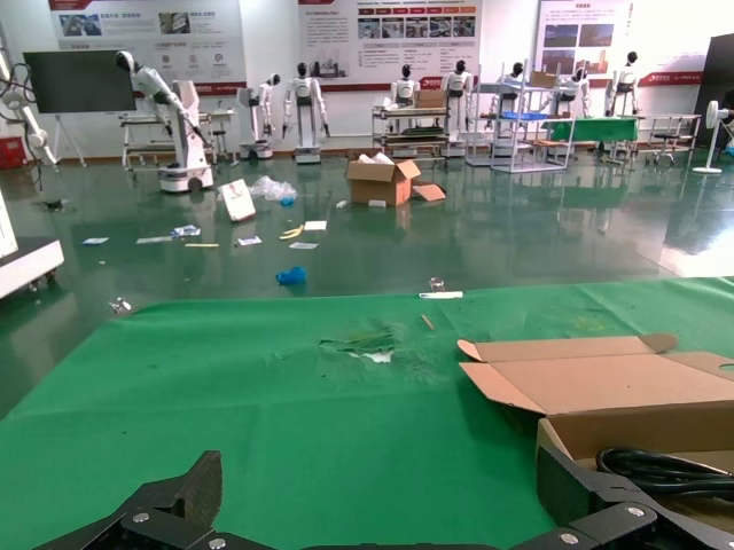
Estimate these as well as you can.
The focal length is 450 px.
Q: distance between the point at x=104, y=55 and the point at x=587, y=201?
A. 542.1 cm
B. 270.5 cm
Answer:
A. 542.1 cm
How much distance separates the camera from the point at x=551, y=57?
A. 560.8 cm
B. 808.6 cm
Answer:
A. 560.8 cm
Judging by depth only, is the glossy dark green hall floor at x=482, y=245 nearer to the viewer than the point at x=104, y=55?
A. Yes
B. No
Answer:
A. Yes
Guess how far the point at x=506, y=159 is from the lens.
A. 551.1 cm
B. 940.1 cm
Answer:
A. 551.1 cm
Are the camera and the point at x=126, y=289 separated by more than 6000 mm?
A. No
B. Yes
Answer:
A. No
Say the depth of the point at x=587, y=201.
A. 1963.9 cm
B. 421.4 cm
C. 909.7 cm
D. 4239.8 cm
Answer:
B. 421.4 cm
